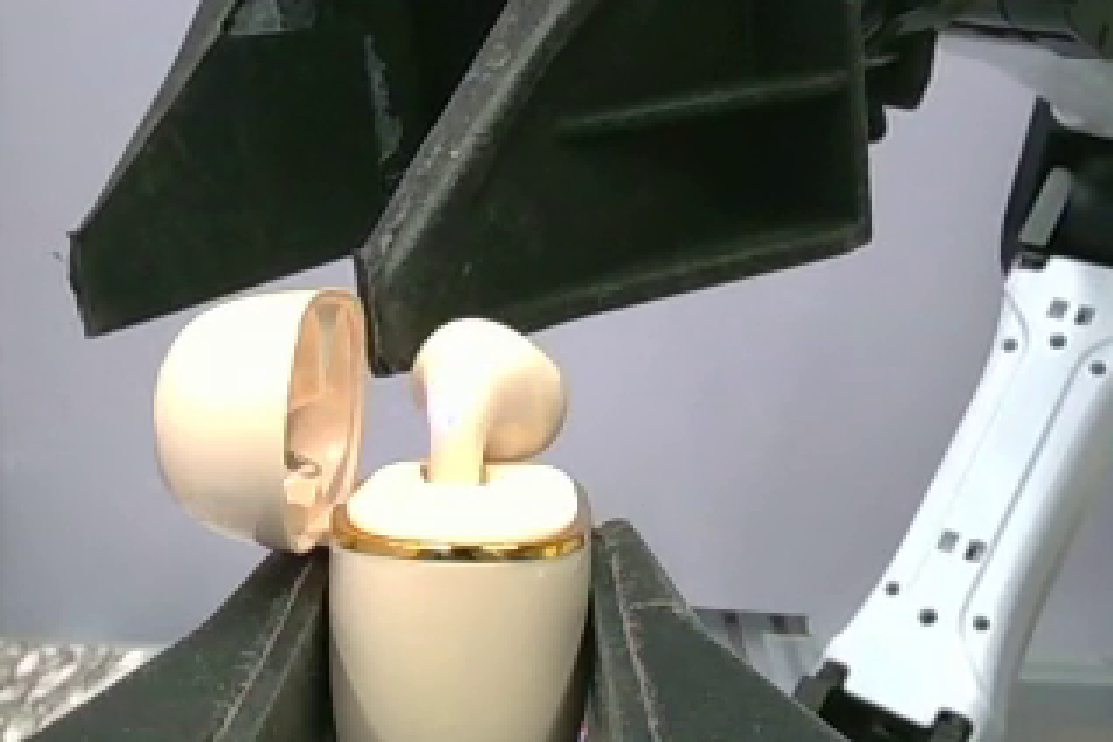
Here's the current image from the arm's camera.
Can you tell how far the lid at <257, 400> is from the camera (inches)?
4.8 in
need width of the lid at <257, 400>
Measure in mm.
20 mm
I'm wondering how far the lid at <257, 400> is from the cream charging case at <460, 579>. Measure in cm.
2.4 cm
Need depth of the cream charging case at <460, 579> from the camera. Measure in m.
0.118 m
